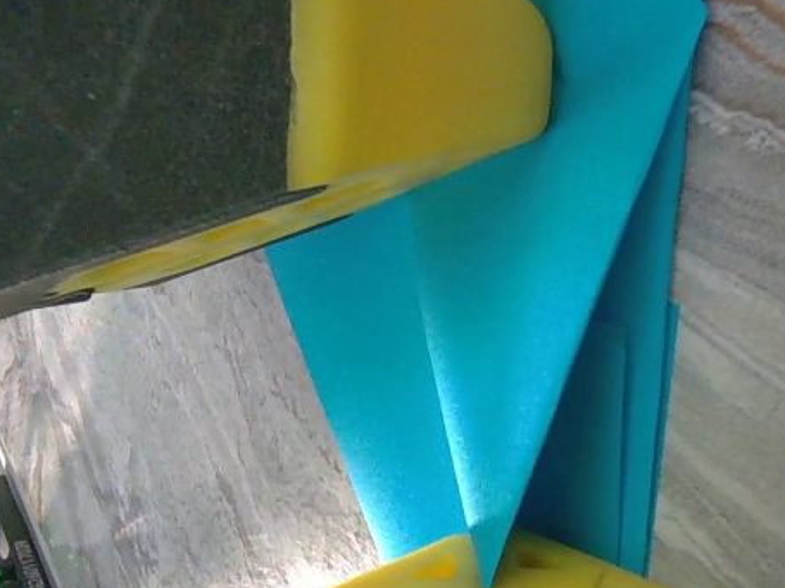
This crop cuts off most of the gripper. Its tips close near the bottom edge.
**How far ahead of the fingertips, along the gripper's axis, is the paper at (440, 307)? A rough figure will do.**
2 centimeters

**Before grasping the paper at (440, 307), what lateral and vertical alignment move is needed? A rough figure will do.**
1 centimeter to the left, then 3 centimeters up

